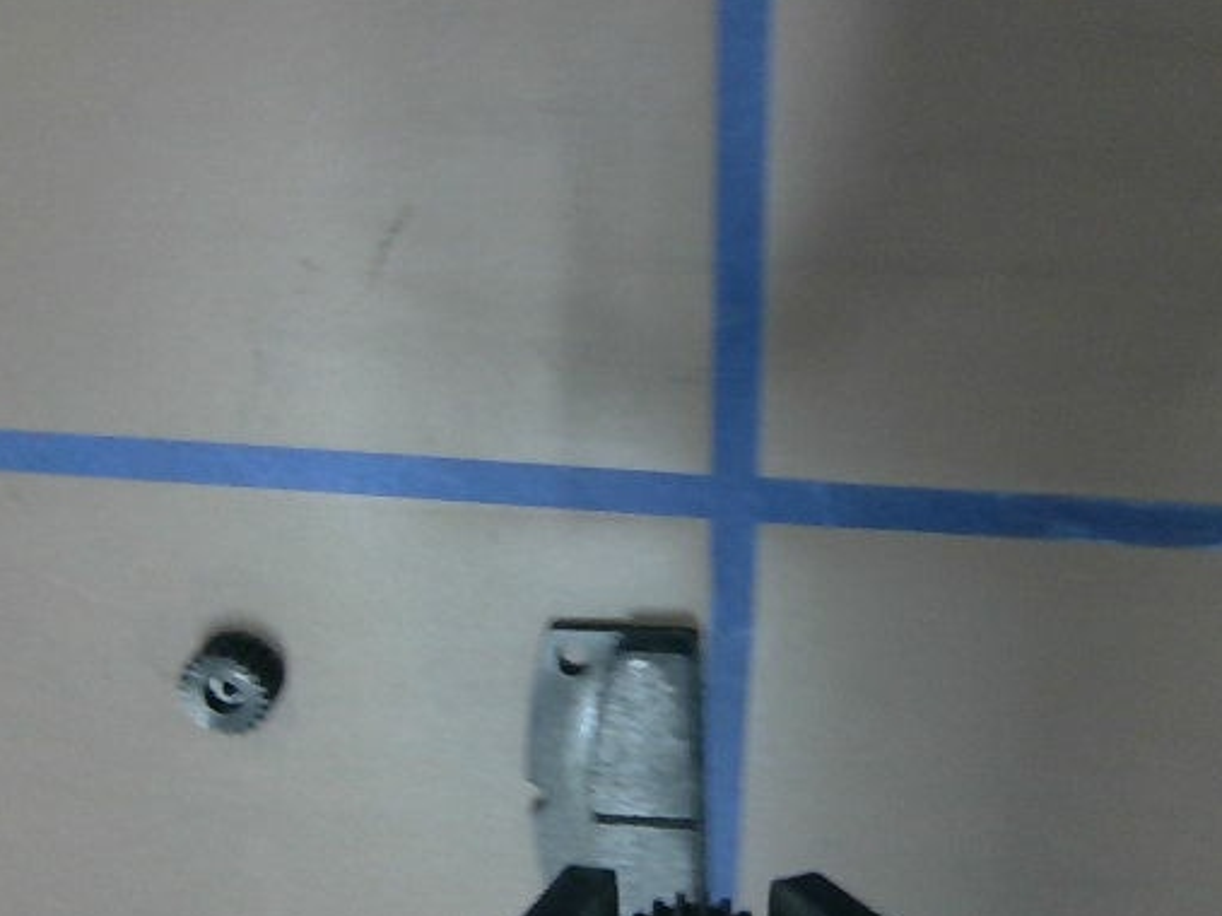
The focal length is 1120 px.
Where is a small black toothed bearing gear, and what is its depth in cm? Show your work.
Pixel: (227, 685)
Edge pixels: (207, 728), (252, 638)
Apparent size = √((252 − 207)² + (728 − 638)²) = 101 px
Real size ≈ 2.3 cm
Distance = focal length × real size / apparent size = 1120 × 2.3 / 101 = 25.5 cm
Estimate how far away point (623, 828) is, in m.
0.258
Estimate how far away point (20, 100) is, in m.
0.221
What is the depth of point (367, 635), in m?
0.257
